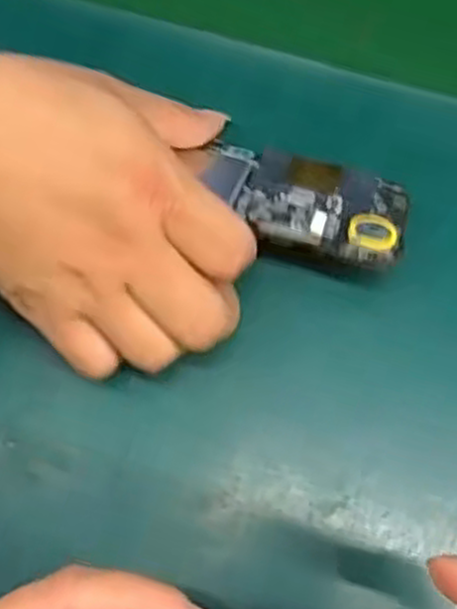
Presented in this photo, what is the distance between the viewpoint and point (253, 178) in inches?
13.84

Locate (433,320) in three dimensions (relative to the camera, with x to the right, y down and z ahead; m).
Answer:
(0.095, 0.008, 0.353)

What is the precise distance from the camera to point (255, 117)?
378mm

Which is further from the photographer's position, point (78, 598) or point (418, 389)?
point (418, 389)

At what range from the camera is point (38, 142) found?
0.910 feet

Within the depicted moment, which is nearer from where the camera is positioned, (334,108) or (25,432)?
(25,432)

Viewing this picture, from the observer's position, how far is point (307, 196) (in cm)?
34.3

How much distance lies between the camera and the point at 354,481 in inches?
12.95

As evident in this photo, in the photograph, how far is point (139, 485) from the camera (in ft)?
1.082

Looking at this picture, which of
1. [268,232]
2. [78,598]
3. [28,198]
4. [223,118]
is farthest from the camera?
[223,118]

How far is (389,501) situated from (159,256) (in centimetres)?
14.1

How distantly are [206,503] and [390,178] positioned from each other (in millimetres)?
171

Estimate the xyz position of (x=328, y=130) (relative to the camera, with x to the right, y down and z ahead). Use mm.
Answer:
(48, -84, 372)

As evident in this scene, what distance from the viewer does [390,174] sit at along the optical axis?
0.366 meters

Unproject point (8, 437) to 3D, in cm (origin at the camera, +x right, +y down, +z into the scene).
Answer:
(-9.1, 5.5, 32.9)

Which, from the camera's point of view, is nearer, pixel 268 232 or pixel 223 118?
pixel 268 232

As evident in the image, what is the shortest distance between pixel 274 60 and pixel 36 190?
16.7cm

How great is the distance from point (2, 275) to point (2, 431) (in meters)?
0.072

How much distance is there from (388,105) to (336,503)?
0.621 feet

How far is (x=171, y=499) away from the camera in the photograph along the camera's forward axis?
1.077 feet

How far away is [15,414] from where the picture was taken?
0.330 metres

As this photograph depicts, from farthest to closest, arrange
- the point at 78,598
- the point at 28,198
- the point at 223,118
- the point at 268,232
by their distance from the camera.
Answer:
the point at 223,118
the point at 268,232
the point at 28,198
the point at 78,598
